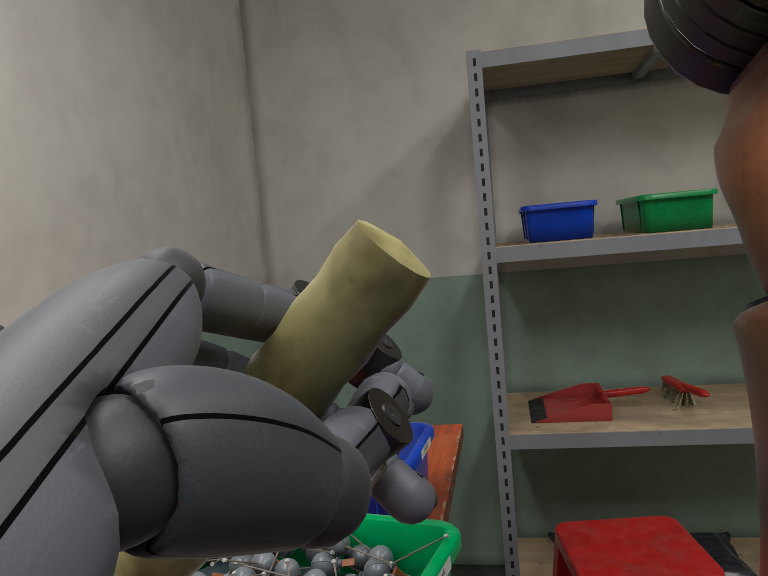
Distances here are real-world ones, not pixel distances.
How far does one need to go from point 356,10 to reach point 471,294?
3.326 ft

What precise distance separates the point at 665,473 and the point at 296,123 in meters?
1.68

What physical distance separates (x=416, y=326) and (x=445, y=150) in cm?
59.4

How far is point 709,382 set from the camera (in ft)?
6.70

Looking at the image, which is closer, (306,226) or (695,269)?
(695,269)

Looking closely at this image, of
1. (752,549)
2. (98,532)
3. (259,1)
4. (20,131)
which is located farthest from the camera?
(259,1)

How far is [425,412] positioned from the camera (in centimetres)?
221.5

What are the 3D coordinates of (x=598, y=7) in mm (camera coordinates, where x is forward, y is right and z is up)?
(2003, 665, 869)

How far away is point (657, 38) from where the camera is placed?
36.0 cm

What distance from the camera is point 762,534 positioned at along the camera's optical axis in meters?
0.28

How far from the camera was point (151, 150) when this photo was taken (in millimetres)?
1576

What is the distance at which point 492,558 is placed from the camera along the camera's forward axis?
221.9 centimetres

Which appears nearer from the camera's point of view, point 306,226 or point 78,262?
point 78,262

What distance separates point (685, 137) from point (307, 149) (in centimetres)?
121.0

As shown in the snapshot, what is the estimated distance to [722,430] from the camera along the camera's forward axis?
1.62 meters

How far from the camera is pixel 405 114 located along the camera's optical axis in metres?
2.14

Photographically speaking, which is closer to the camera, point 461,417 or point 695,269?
point 695,269

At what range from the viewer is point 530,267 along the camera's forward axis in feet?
6.92

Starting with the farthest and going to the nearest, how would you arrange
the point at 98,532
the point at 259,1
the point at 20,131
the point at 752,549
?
the point at 259,1, the point at 752,549, the point at 20,131, the point at 98,532

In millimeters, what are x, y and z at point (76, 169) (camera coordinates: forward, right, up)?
(1290, -613, 236)

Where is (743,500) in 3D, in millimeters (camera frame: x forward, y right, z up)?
(2055, 1142, -675)

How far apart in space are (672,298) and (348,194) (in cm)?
110.0

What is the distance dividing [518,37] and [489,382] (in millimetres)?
1120
